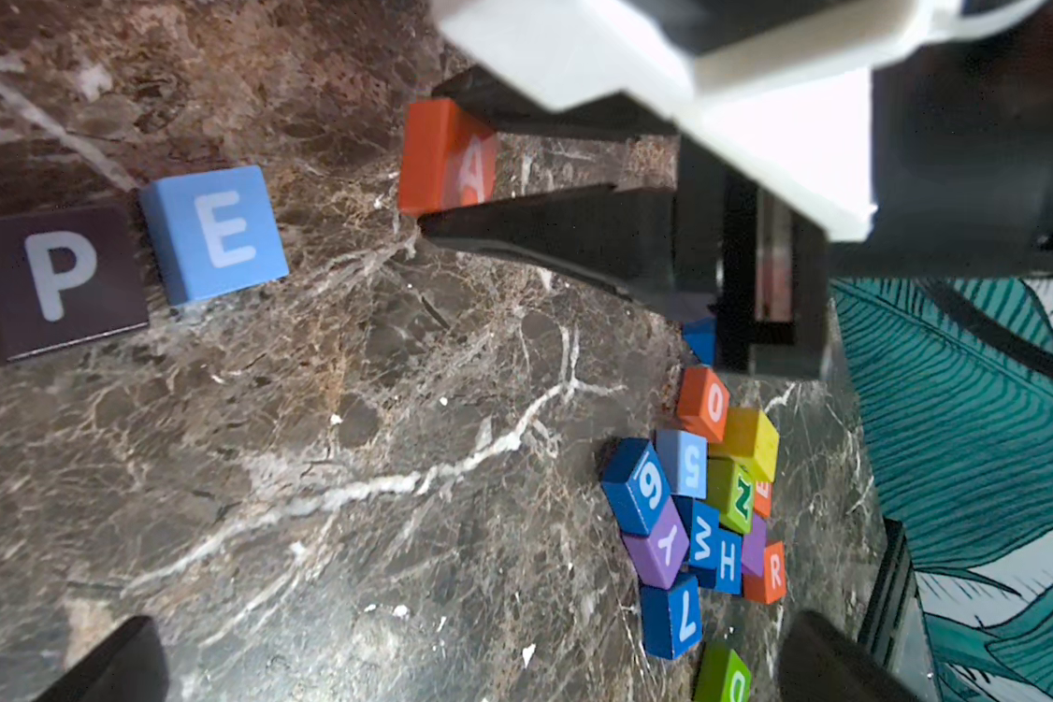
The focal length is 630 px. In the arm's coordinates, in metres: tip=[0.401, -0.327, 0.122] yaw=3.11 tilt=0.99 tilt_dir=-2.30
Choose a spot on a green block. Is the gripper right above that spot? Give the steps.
Green block: pixel (725, 677)
Spot straight below the gripper: (201, 561)
Offset right in the picture ≈ 0.272 m
Offset up in the picture ≈ -0.082 m
Picture right, in the arm's axes = (cos(yaw), sin(yaw)) = (cos(3.11), sin(3.11)) = (-1.000, 0.032)
Picture up, in the arm's axes = (-sin(yaw), cos(yaw)) = (-0.032, -1.000)
Move = offset right × picture right + offset up × picture up = 0.272 × (-1.000, 0.032) + (-0.082) × (-0.032, -1.000) = (-0.269, 0.091) m
New position = tip + move = (0.401, -0.327) + (-0.269, 0.091) = (0.132, -0.236) m
Length of the move = √((-0.269)² + 0.091²) = 0.284 m
Lined up (within 0.02 m)? 0.284 ≥ 0.02, so no
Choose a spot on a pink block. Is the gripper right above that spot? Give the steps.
Pink block: pixel (656, 552)
Spot straight below the gripper: (201, 561)
Offset right in the picture ≈ 0.210 m
Offset up in the picture ≈ -0.019 m
Picture right, in the arm's axes = (cos(yaw), sin(yaw)) = (cos(3.11), sin(3.11)) = (-1.000, 0.032)
Picture up, in the arm's axes = (-sin(yaw), cos(yaw)) = (-0.032, -1.000)
Move = offset right × picture right + offset up × picture up = 0.210 × (-1.000, 0.032) + (-0.019) × (-0.032, -1.000) = (-0.209, 0.026) m
New position = tip + move = (0.401, -0.327) + (-0.209, 0.026) = (0.192, -0.301) m
Length of the move = √((-0.209)² + 0.026²) = 0.211 m
Lined up (within 0.02 m)? 0.211 ≥ 0.02, so no
